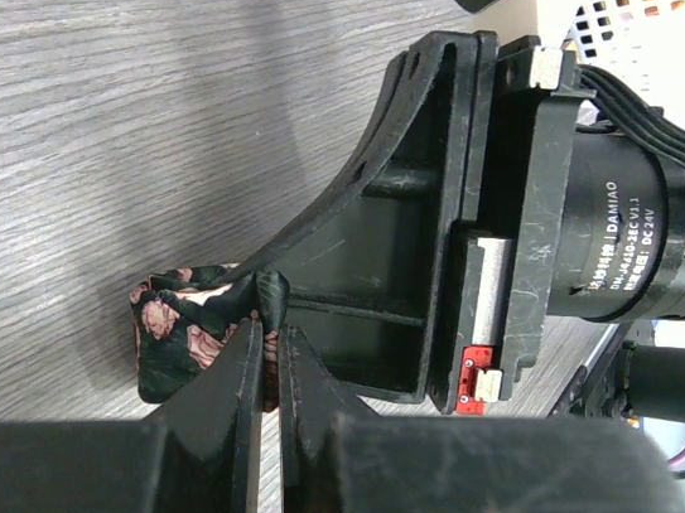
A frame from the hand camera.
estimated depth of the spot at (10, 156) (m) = 0.143
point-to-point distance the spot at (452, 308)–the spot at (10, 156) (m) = 0.128
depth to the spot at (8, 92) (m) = 0.142
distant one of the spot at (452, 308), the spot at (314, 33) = spot at (314, 33)
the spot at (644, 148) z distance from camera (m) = 0.156
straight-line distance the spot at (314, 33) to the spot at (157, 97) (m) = 0.090
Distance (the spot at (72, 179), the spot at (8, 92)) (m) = 0.029
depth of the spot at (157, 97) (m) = 0.179
